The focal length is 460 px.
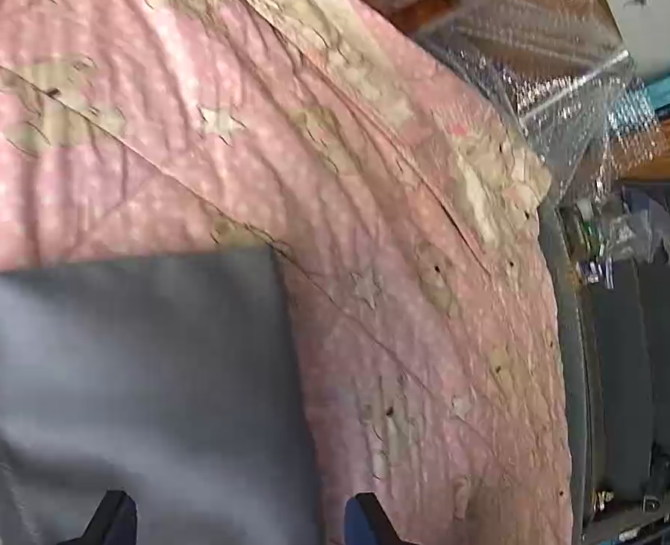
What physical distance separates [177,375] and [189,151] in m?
0.090

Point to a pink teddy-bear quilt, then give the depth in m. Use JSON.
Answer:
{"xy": [83, 90], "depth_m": 0.150}

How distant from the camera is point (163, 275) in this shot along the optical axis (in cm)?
15.3

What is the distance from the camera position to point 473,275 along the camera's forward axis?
31.4 cm

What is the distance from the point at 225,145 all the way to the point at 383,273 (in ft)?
0.338

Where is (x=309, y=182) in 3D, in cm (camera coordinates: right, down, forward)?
(-1.1, -4.3, 21.8)

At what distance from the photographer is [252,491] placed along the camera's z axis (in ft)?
0.502

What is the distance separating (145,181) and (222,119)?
5.2 centimetres

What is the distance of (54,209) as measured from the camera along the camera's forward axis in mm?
132

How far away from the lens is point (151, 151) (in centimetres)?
16.4

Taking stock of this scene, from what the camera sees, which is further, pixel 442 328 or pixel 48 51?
pixel 442 328

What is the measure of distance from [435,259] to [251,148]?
135 millimetres

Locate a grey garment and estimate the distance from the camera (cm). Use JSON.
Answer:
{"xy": [123, 390], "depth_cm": 13.2}

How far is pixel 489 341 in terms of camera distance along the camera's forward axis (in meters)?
0.312

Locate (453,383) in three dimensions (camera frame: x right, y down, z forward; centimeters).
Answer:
(7.3, 6.3, 26.7)

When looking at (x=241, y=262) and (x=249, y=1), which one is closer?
(x=241, y=262)

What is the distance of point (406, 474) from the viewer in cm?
22.2

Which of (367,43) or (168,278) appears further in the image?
(367,43)

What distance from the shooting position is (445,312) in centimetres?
27.6
